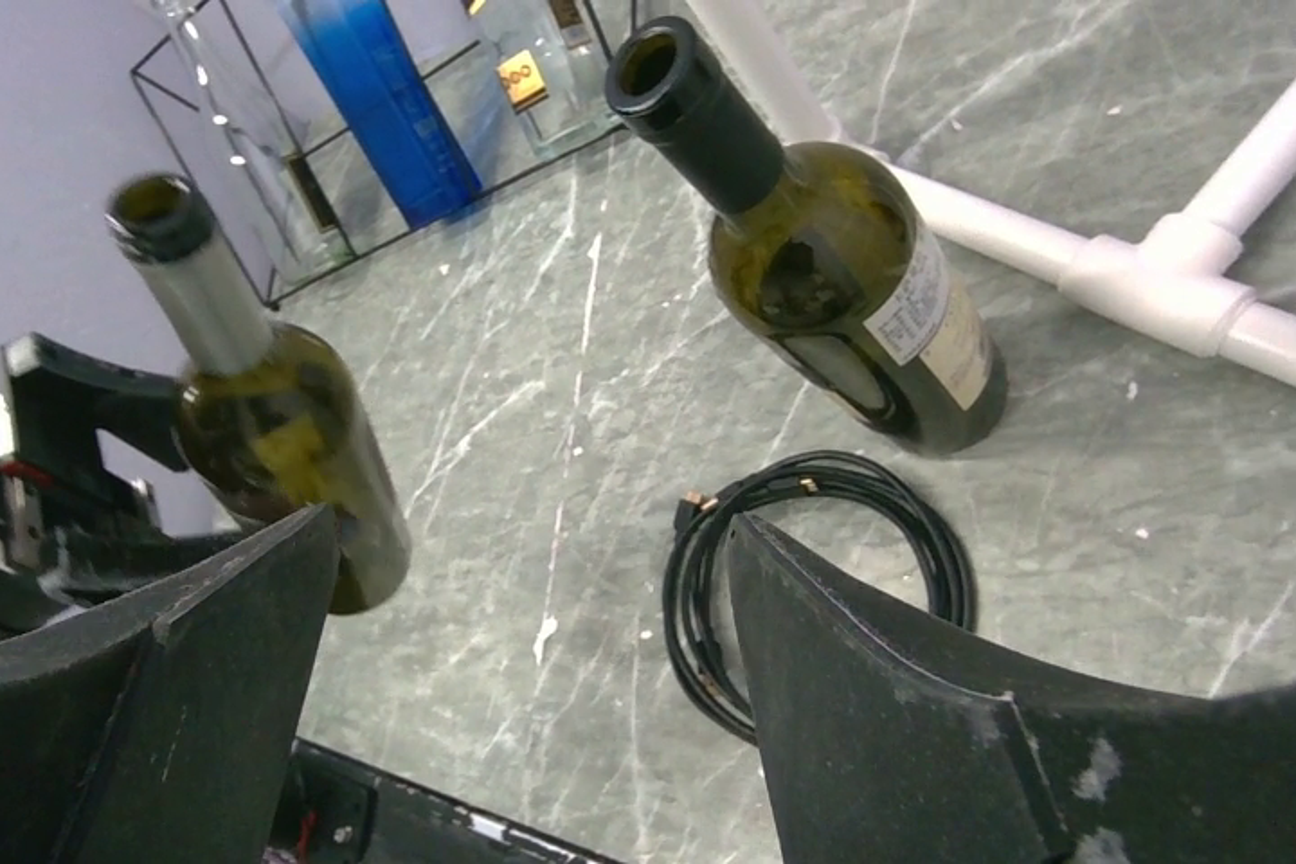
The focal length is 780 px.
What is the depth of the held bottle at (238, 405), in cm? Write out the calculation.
Physical size ~ 7.0 cm
Edges: (182, 455), (319, 336)
Size in the image = sqrt((319 - 182)**2 + (455 - 336)**2) = 181 px
Distance = focal length * physical size / size in the image = 780 * 7.0 / 181 = 30.2 cm
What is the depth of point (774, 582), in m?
0.115
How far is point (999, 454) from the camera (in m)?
0.393
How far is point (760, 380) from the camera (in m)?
0.490
